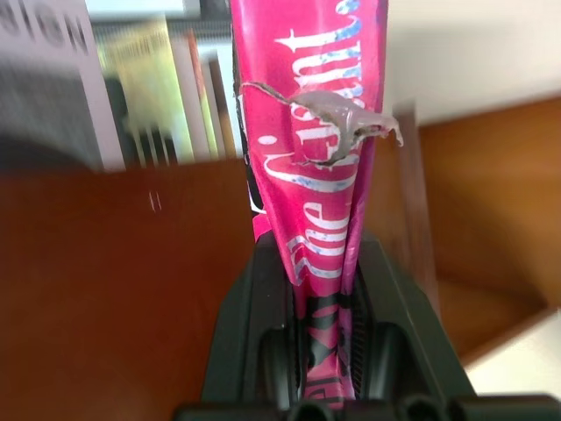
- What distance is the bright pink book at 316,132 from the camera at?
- 59 mm
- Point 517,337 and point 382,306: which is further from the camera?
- Point 517,337
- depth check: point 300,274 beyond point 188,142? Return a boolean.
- False
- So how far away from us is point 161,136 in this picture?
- 257 mm
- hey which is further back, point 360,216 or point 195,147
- Point 195,147
